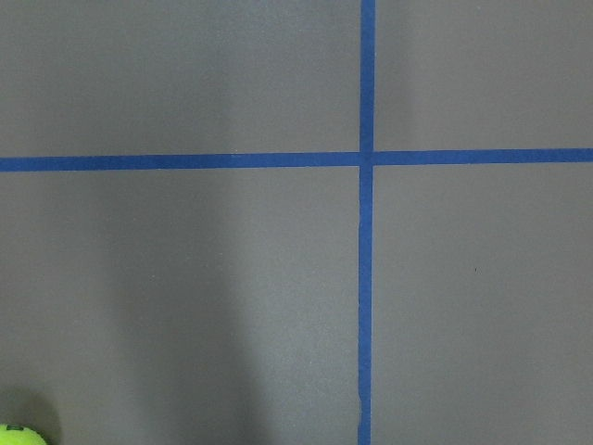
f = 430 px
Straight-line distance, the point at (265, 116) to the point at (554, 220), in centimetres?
About 23.0 centimetres.
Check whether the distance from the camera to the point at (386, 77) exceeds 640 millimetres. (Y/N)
N.
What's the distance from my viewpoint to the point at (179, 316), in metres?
About 0.323 metres.
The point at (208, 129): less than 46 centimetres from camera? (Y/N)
Y.
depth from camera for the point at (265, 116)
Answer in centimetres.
About 30.7 centimetres.
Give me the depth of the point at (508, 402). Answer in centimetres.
About 34.0 centimetres.
